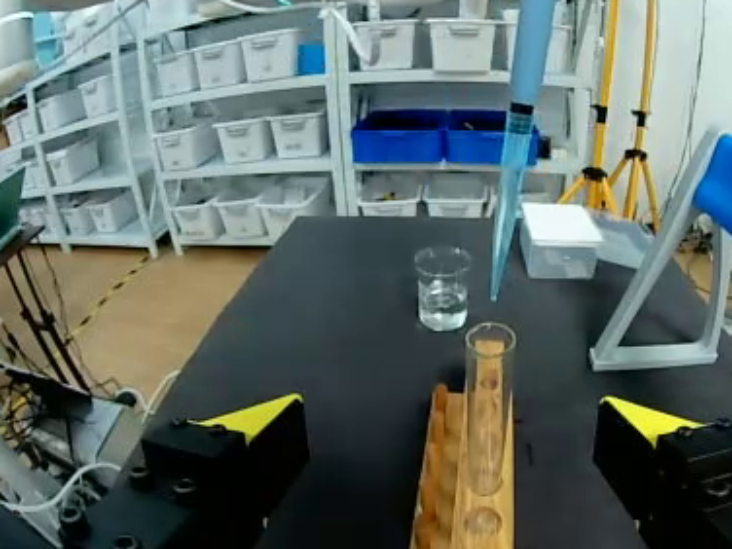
Need depth of point (440, 152) from the camera. Round it. Answer in a sentence.
I'd estimate 1.8m.
Which is nearest the camera out of point (676, 92) and point (388, 279)? Answer in a sentence.
That's point (388, 279).
Could you estimate how far point (435, 98) is from the camera? Round it. Answer in a sentence.
I'd say 2.2m.
Find the depth of point (493, 509). Round it. Tell me briefly.
0.2m or so.
Point (435, 98) and point (388, 279): distance? Round it. Tell me briefly.
Looks like 1.9m.
Give me the depth of point (548, 152). Round it. Tell me briefly.
Somewhere near 1.8m.
i need the depth for point (633, 183)
Round it. Tell me briefly.
Somewhere near 1.7m.
Between point (633, 183) and point (548, 152), what's the distance? Round it. Answer in a sentence.
I get 0.5m.
